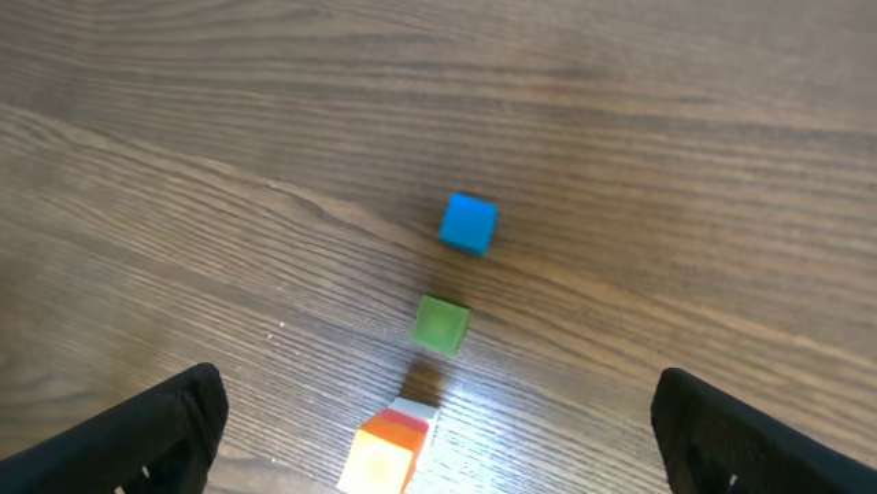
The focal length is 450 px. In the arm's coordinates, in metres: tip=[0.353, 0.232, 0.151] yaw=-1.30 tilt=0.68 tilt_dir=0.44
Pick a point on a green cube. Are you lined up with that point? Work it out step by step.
Green cube: pixel (441, 325)
Spot straight below the gripper: (476, 353)
Gap right in the picture ≈ -0.018 m
Gap up in the picture ≈ 0.015 m
Picture right, in the arm's axes = (cos(yaw), sin(yaw)) = (cos(-1.30), sin(-1.30)) = (0.267, -0.964)
Picture up, in the arm's axes = (-sin(yaw), cos(yaw)) = (0.964, 0.267)
Move = gap right × picture right + gap up × picture up = -0.018 × (0.267, -0.964) + 0.015 × (0.964, 0.267) = (0.010, 0.021) m
Target = tip + move = (0.353, 0.232) + (0.010, 0.021) = (0.363, 0.253) m
Distance to move = √(0.010² + 0.021²) = 0.023 m
Lined up (within 0.02 m)? 0.023 ≥ 0.02, so no
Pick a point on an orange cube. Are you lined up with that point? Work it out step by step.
Orange cube: pixel (395, 438)
Spot straight below the gripper: (476, 353)
Gap right in the picture ≈ -0.031 m
Gap up in the picture ≈ -0.034 m
Picture right, in the arm's axes = (cos(yaw), sin(yaw)) = (cos(-1.30), sin(-1.30)) = (0.267, -0.964)
Picture up, in the arm's axes = (-sin(yaw), cos(yaw)) = (0.964, 0.267)
Move = gap right × picture right + gap up × picture up = -0.031 × (0.267, -0.964) + (-0.034) × (0.964, 0.267) = (-0.041, 0.021) m
Target = tip + move = (0.353, 0.232) + (-0.041, 0.021) = (0.312, 0.253) m
Distance to move = √((-0.041)² + 0.021²) = 0.046 m
Lined up (within 0.02 m)? 0.046 ≥ 0.02, so no
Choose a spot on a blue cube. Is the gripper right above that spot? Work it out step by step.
Blue cube: pixel (467, 224)
Spot straight below the gripper: (476, 353)
Gap right in the picture ≈ -0.004 m
Gap up in the picture ≈ 0.069 m
Picture right, in the arm's axes = (cos(yaw), sin(yaw)) = (cos(-1.30), sin(-1.30)) = (0.267, -0.964)
Picture up, in the arm's axes = (-sin(yaw), cos(yaw)) = (0.964, 0.267)
Move = gap right × picture right + gap up × picture up = -0.004 × (0.267, -0.964) + 0.069 × (0.964, 0.267) = (0.065, 0.022) m
Target = tip + move = (0.353, 0.232) + (0.065, 0.022) = (0.418, 0.254) m
Distance to move = √(0.065² + 0.022²) = 0.069 m
Lined up (within 0.02 m)? 0.069 ≥ 0.02, so no
